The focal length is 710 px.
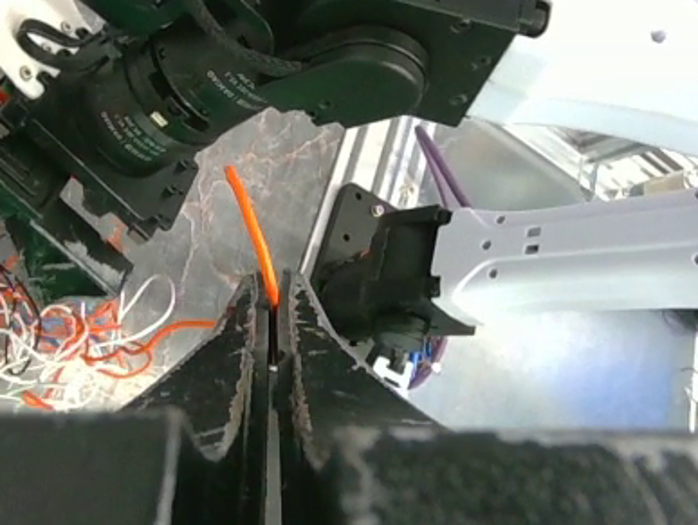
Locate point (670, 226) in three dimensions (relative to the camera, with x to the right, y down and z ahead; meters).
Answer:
(0.156, -0.019, 0.361)

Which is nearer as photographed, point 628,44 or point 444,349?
point 628,44

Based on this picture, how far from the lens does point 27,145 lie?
290 millimetres

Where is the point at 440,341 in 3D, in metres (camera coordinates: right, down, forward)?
(0.078, 0.067, 0.632)

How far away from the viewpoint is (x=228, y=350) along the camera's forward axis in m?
0.100

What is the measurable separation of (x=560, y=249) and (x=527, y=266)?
21mm

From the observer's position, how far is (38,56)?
0.284m

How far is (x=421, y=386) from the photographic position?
62.2 centimetres

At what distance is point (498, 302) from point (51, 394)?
0.285 m

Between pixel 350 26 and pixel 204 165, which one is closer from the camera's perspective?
pixel 350 26

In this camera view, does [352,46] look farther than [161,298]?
No

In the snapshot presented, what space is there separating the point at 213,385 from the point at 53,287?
11.41 inches

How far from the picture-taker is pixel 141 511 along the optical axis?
1.25 inches

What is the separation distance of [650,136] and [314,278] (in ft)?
1.155

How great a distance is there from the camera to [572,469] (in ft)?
0.112

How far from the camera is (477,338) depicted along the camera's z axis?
66.4 centimetres

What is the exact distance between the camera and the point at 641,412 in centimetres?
77.7

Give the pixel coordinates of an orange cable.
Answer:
(251, 222)
